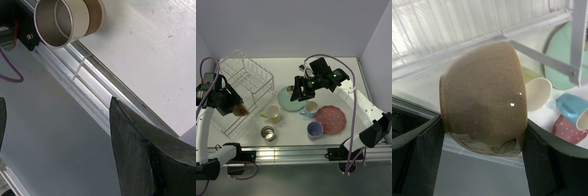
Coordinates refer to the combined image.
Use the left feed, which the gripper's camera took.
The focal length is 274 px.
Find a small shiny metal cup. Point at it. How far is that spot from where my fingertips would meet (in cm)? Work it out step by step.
Where the fingertips would meet: at (56, 103), depth ≈ 14.9 cm
Small shiny metal cup: at (64, 19), depth ≈ 44.2 cm
Ahead = object depth - fingertip depth = 44.2 - 14.9 = 29.3 cm
Right of the fingertips ≈ 0.3 cm
Down from the fingertips ≈ -9.9 cm
Straight-line distance = √(ahead² + right² + down²) = √(29.3² + 0.3² + (-9.9)²) = 30.9 cm
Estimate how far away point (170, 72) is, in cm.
37.7
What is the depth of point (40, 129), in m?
0.641
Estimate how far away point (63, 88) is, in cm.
53.7
